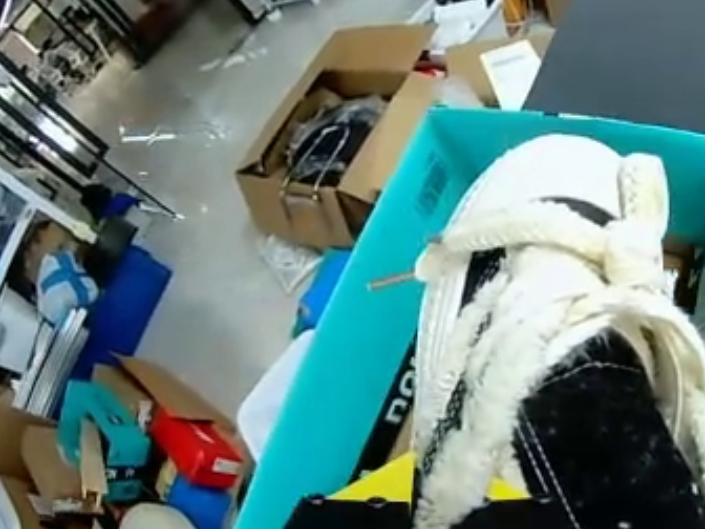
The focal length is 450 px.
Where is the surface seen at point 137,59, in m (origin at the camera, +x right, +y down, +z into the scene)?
(-2.290, -2.093, 3.841)

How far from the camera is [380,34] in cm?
138.9

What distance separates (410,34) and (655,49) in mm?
1069

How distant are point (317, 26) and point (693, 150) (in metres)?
2.657

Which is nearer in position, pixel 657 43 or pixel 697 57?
pixel 697 57

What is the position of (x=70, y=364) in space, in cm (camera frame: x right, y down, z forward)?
(-120.0, 37.8, 154.8)

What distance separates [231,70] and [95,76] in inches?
115.78

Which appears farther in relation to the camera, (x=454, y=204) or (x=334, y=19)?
(x=334, y=19)

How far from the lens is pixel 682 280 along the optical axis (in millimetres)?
258

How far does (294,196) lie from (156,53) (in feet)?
12.808

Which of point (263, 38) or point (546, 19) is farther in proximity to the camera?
point (263, 38)

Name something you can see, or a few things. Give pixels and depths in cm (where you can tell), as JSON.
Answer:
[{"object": "shoebox", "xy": [380, 353], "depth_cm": 28.4}, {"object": "shoe", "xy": [580, 353]}]

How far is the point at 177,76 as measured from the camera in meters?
3.190

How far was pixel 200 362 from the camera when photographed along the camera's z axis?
1.607 meters

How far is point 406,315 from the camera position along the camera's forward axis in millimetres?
297

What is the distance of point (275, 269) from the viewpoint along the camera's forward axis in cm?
157.6

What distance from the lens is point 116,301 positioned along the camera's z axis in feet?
5.756

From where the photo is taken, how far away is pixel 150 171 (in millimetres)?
2566
